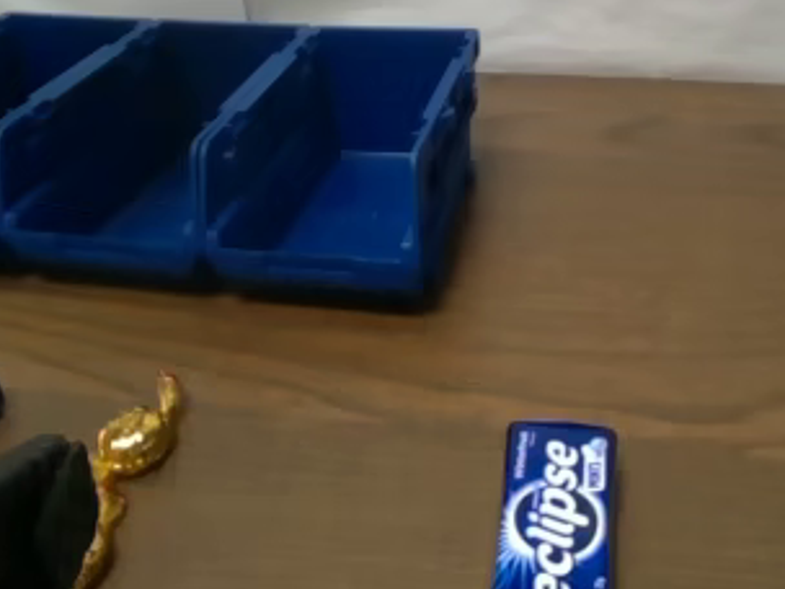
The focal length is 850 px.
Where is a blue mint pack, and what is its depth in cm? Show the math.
Position in the image: (553, 559)
Edge pixels: (498, 527), (612, 529)
Apparent size = √((612 − 498)² + (529 − 527)²) = 114 px
Physical size ≈ 3.5 cm
Depth = focal length × physical size / apparent size = 850 × 3.5 / 114 = 26.1 cm
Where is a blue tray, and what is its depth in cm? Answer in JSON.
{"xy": [238, 153], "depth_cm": 39.3}
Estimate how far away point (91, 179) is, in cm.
43.7
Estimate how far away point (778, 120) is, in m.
0.558
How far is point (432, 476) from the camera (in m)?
0.308
